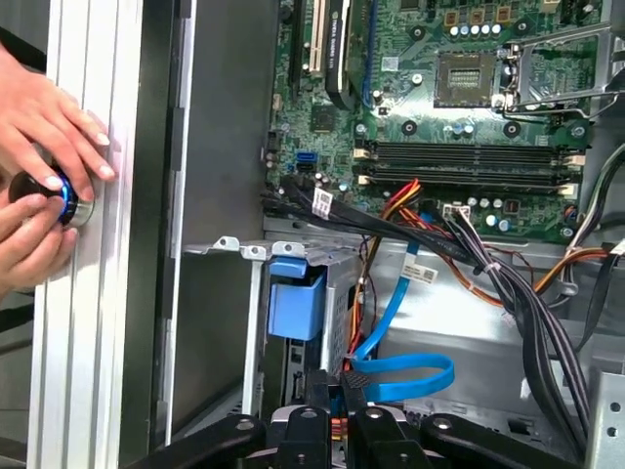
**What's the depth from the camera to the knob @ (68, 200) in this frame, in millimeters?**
About 397 millimeters

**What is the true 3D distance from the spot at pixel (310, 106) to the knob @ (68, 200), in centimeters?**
About 26.8 centimeters

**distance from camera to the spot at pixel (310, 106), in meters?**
About 0.331 meters

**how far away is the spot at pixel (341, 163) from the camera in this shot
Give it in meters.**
About 0.324 meters

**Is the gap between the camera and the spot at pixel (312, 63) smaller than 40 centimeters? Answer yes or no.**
Yes

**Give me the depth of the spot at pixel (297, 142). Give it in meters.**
About 0.333 meters

